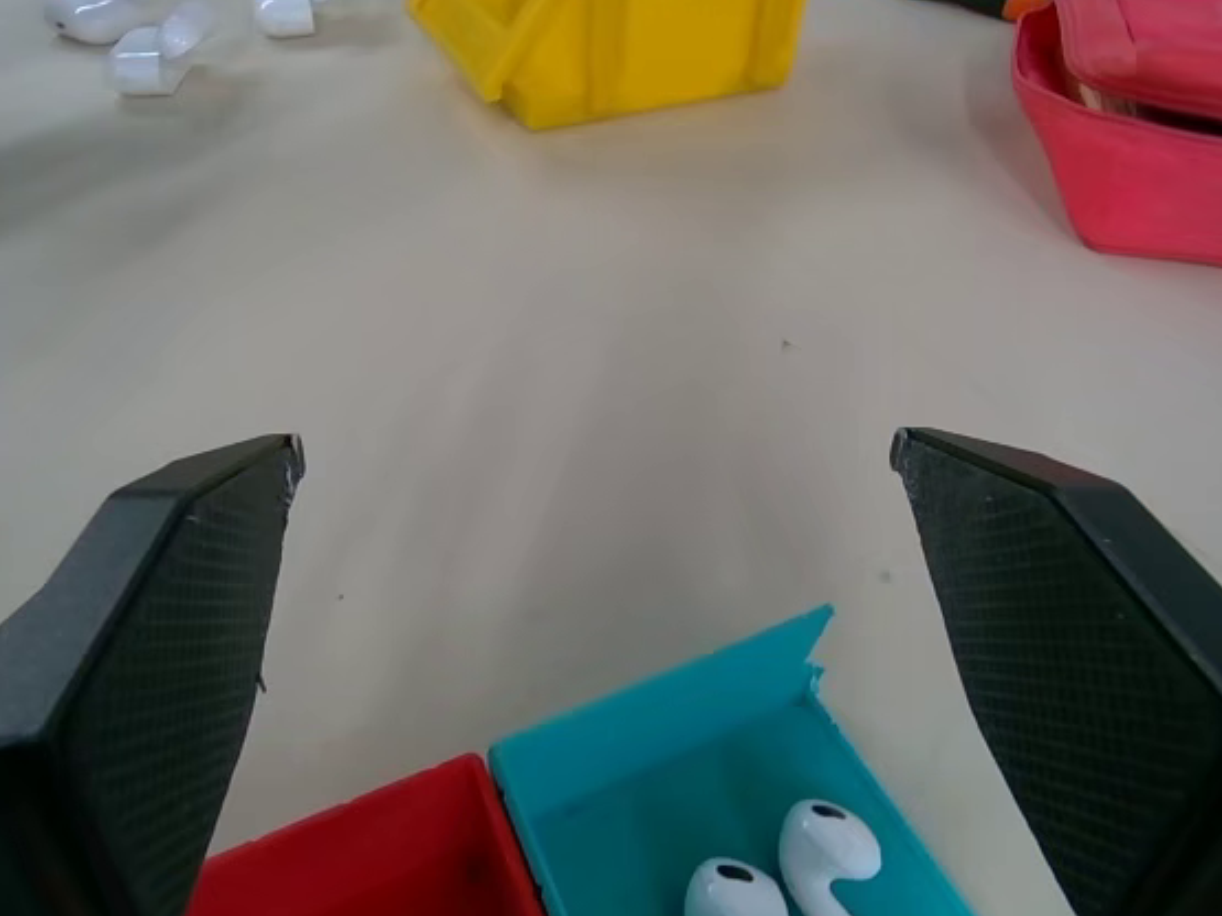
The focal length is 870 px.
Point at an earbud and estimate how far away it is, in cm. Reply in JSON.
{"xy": [828, 846], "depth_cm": 15.1}
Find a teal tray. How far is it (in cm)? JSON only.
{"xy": [683, 769], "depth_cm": 16.8}
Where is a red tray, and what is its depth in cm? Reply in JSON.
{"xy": [419, 857], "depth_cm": 14.7}
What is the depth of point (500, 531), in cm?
22.6
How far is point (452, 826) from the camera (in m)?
0.148
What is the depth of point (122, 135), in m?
0.399
